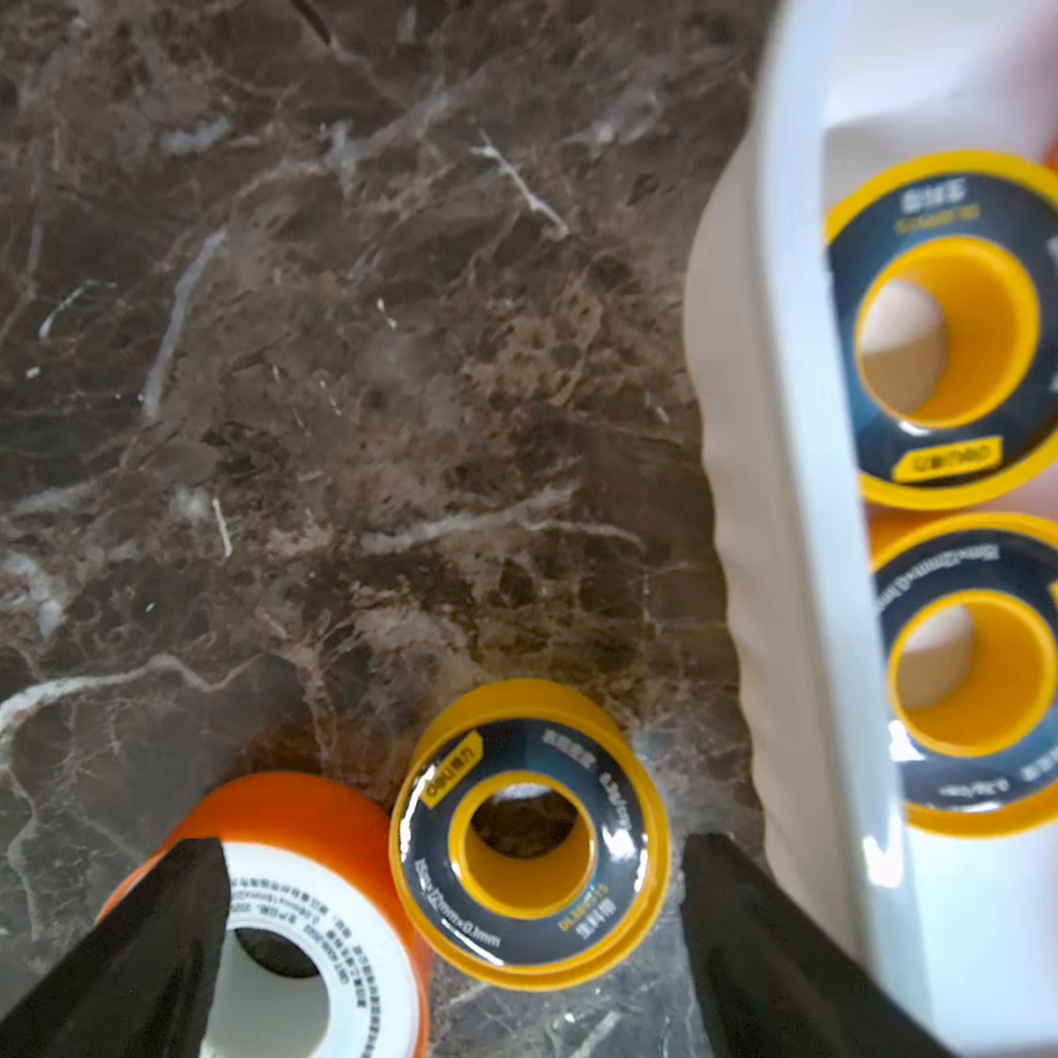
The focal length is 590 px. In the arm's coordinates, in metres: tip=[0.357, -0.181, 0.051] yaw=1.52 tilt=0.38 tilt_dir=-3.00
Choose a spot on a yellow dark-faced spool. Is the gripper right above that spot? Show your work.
Yellow dark-faced spool: pixel (530, 830)
Spot straight below the gripper: (459, 786)
Error right in the picture ≈ 0.015 m
Error up in the picture ≈ -0.018 m
Picture right, in the arm's axes = (cos(yaw), sin(yaw)) = (cos(1.52), sin(1.52)) = (0.051, 0.999)
Picture up, in the arm's axes = (-sin(yaw), cos(yaw)) = (-0.999, 0.051)
Move = error right × picture right + error up × picture up = 0.015 × (0.051, 0.999) + (-0.018) × (-0.999, 0.051) = (0.019, 0.014) m
Target = tip + move = (0.357, -0.181) + (0.019, 0.014) = (0.376, -0.167) m
Length of the move = √(0.019² + 0.014²) = 0.024 m
Lined up (within 0.02 m)? 0.024 ≥ 0.02, so no
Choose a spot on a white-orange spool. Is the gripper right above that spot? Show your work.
White-orange spool: pixel (309, 915)
Spot straight below the gripper: (459, 786)
Error right in the picture ≈ -0.030 m
Error up in the picture ≈ -0.024 m
Picture right, in the arm's axes = (cos(yaw), sin(yaw)) = (cos(1.52), sin(1.52)) = (0.051, 0.999)
Picture up, in the arm's axes = (-sin(yaw), cos(yaw)) = (-0.999, 0.051)
Move = error right × picture right + error up × picture up = -0.030 × (0.051, 0.999) + (-0.024) × (-0.999, 0.051) = (0.022, -0.031) m
Target = tip + move = (0.357, -0.181) + (0.022, -0.031) = (0.379, -0.212) m
Length of the move = √(0.022² + (-0.031)²) = 0.038 m
Lined up (within 0.02 m)? 0.038 ≥ 0.02, so no
